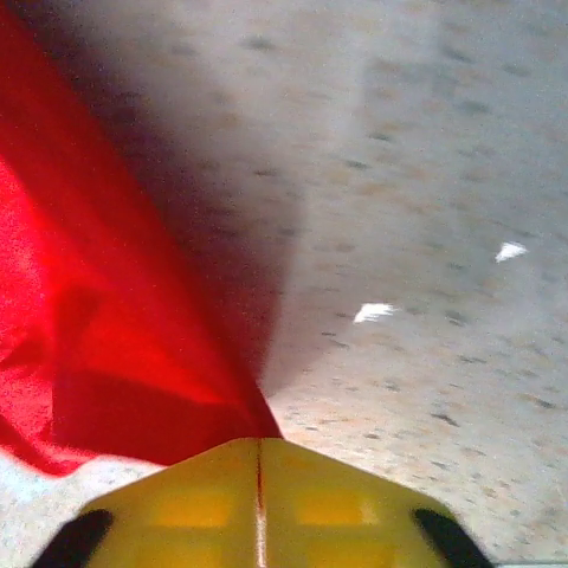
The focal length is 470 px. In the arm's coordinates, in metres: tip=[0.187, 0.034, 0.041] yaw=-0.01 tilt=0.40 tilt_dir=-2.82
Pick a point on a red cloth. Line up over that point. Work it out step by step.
Red cloth: pixel (44, 328)
Going straight down, the gripper lands at: (305, 358)
Gap right in the image: about -0.079 m
Gap up in the image: about -0.005 m, after correcting for the viewing angle (in raw pixels, the point is above the landing spot)
Image right, in the arm's axes = (cos(yaw), sin(yaw)) = (cos(-0.01), sin(-0.01)) = (1.000, -0.010)
Image up, in the arm's axes = (-sin(yaw), cos(yaw)) = (0.010, 1.000)
Move = gap right * image right + gap up * image up = -0.079 * (1.000, -0.010) + (-0.005) * (0.010, 1.000) = (-0.079, -0.004) m
New position = tip + move = (0.187, 0.034) + (-0.079, -0.004) = (0.108, 0.030) m
Distance to move = sqrt((-0.079)^2 + (-0.004)^2) = 0.079 m
Already lined up (within 0.02 m)? 0.079 >= 0.02, so no
